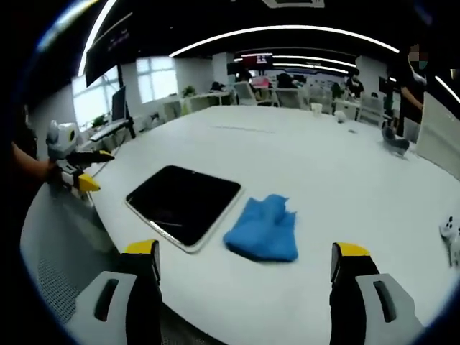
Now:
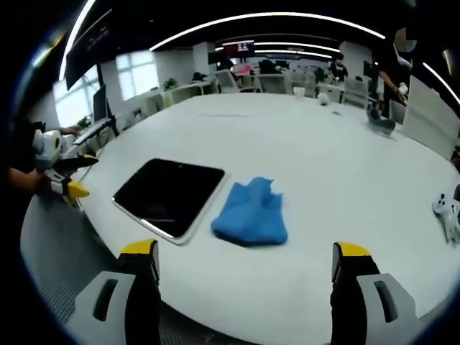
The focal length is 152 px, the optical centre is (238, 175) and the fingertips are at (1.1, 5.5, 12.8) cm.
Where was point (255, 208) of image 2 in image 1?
[268, 225]
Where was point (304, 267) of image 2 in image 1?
[311, 284]
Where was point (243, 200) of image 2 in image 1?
[257, 215]
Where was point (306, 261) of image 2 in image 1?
[314, 280]
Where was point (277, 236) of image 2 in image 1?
[288, 254]
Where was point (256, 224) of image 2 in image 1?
[268, 241]
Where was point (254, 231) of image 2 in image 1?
[265, 247]
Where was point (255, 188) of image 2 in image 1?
[270, 205]
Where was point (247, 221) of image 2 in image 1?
[260, 236]
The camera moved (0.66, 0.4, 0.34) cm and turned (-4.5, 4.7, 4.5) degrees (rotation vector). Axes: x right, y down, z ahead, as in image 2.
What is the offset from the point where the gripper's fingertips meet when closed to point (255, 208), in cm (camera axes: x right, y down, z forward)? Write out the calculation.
Match in image 1: (268, 225)
Lens distortion: small
Without the rotation = (268, 225) rotated by (4.5, -4.7, -4.5) degrees = (258, 210)
Disparity in x = 258 − 255 = 3 px, too small to triangulate
Estimated depth ≈ 19.8 cm
Right of the camera ≈ 2.2 cm
Down from the camera ≈ 4.5 cm
Offset = (right, down, depth) − fingertips = (2.2, 4.5, 19.8) − (1.1, 5.5, 12.8) = (1.1, -1.0, 7.0) cm
Between the fingers? no
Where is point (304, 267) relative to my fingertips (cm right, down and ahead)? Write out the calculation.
Match in image 1: (311, 284)
Lens distortion: too large to triangulate
Estimated depth ≈ 14.3 cm
Right of the camera ≈ 7.7 cm
Down from the camera ≈ 10.8 cm
Offset = (right, down, depth) − fingertips = (7.7, 10.8, 14.3) − (1.1, 5.5, 12.8) = (6.6, 5.3, 1.5) cm
Between the fingers? no
